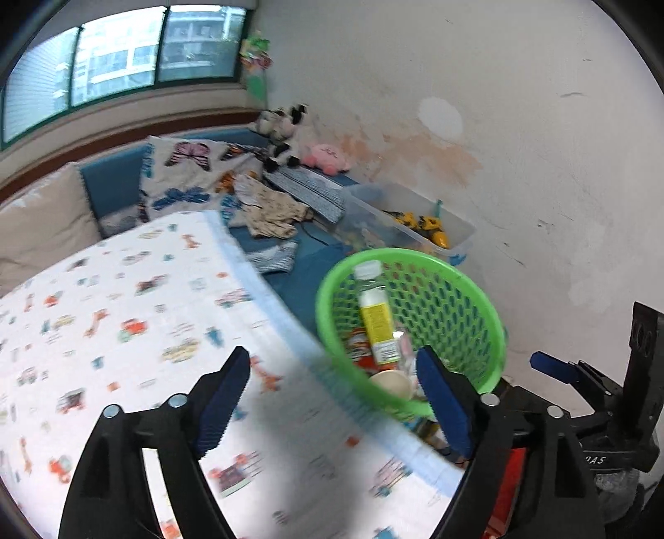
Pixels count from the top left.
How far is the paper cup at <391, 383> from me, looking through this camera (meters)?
0.343 meters

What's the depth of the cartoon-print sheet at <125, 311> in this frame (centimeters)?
26.5 centimeters

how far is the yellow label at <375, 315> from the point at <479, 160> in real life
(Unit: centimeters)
73.6 centimeters

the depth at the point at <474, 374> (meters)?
0.303 meters

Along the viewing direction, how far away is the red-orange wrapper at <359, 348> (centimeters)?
41.6 centimeters

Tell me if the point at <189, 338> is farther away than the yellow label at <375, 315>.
no

